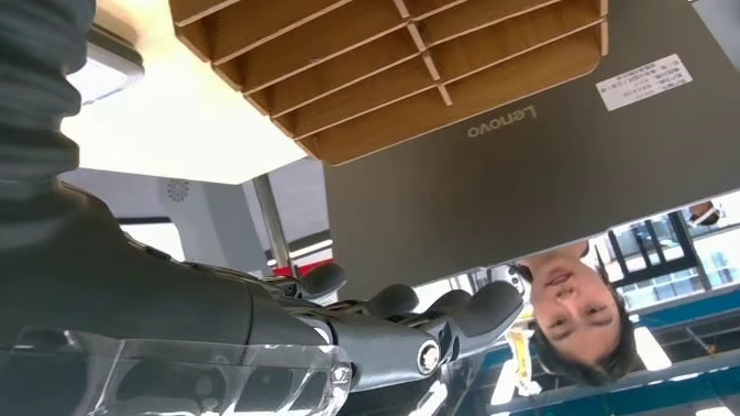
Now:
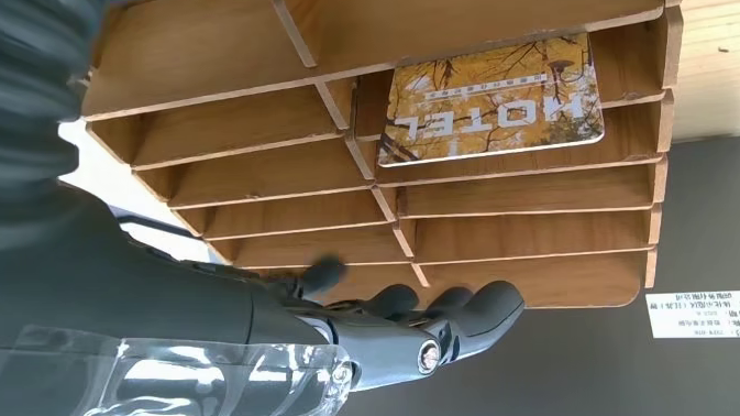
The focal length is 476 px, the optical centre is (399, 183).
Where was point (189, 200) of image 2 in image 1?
[259, 81]
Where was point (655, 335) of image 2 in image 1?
[609, 108]
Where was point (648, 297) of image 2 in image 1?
[597, 85]
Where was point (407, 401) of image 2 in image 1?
[441, 218]
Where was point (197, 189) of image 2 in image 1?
[263, 70]
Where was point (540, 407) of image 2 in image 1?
[542, 184]
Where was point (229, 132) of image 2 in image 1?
[289, 9]
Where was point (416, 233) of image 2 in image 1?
[435, 61]
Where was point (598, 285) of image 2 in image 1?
[571, 62]
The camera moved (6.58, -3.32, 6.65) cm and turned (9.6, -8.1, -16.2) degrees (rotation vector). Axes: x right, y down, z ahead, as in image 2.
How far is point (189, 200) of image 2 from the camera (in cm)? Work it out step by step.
Match in image 1: (259, 81)
Lens distortion: small
Without the rotation = (259, 81) rotated by (-9.6, 8.1, 16.2) degrees = (353, 139)
Shift in x = 353 - 189 = 164 px
Pixels from centre = 353 - 399 = -46 px
Depth = (focal length × move right - pixels from centre × move ahead) / shift = (476 × 6.58 - (-46) × 6.65) / 164 = (3132.08 - (-305.9)) / 164 = 3437.98 / 164 = 21.0 cm
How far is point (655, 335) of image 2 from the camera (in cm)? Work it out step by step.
Match in image 1: (609, 108)
Lens distortion: small
Without the rotation = (609, 108) rotated by (-9.6, 8.1, 16.2) degrees = (697, 261)
Shift in y = 261 - 335 = -74 px
Pixels from centre = 261 - 183 = 78 px
Depth = (focal length × move down - pixels from centre × move ahead) / shift = (476 × (-3.32) - 78 × 6.65) / (-74) = (-1580.32 - 518.7) / (-74) = -2099.02 / (-74) = 28.4 cm
